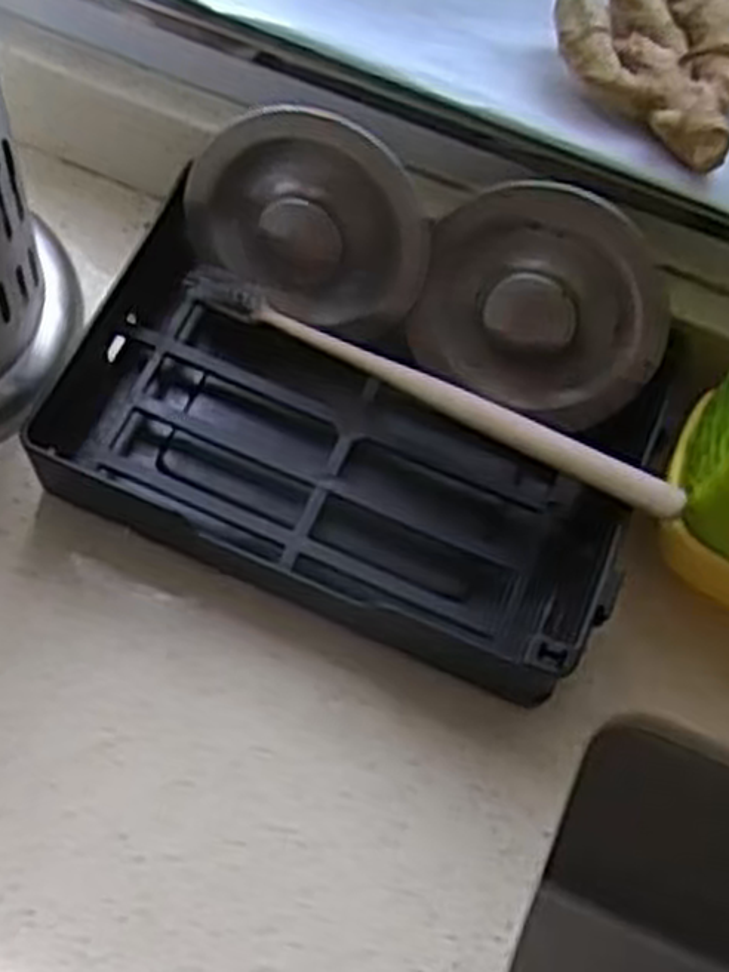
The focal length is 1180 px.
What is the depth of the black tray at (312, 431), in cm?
39.1
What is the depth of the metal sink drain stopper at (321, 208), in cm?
38.8
